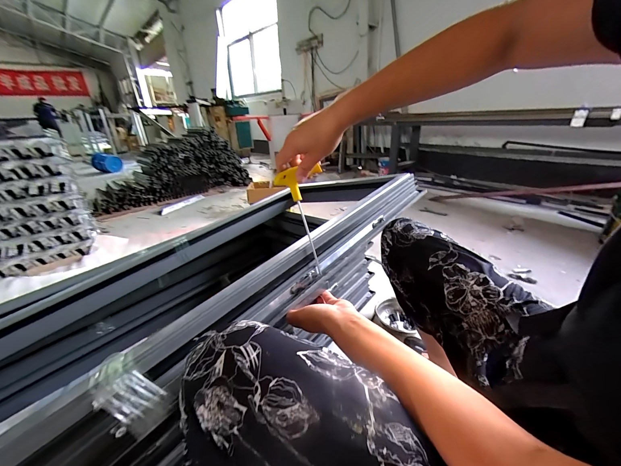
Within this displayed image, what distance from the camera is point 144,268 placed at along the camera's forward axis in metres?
0.760

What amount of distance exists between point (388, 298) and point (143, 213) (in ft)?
7.367

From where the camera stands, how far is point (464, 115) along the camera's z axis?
1.836 m

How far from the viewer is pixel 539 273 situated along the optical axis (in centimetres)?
123.6

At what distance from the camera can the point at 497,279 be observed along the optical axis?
462 millimetres

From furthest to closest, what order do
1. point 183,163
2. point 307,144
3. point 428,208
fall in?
point 183,163 → point 428,208 → point 307,144

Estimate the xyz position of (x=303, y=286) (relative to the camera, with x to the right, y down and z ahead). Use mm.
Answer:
(-13, 98, 484)

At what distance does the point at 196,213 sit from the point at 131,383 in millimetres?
2192

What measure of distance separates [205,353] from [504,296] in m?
0.458

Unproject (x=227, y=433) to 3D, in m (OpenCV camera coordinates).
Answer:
(-0.072, 0.174, 0.231)

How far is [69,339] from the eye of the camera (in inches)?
29.48

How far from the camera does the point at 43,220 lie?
1.427 metres

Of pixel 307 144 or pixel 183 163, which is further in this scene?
pixel 183 163

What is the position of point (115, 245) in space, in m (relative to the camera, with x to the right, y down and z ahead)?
(-1.200, 0.076, 1.635)

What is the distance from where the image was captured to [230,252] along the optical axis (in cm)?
113.3

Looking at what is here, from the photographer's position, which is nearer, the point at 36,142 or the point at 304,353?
the point at 304,353

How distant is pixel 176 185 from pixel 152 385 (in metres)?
2.631

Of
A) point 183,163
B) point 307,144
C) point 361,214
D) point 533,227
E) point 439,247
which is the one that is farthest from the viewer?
point 183,163

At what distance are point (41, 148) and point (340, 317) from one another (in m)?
1.813

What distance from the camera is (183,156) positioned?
2.584 m

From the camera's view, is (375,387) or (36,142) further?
(36,142)

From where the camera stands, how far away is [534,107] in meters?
1.802

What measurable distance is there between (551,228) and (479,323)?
175.5 centimetres
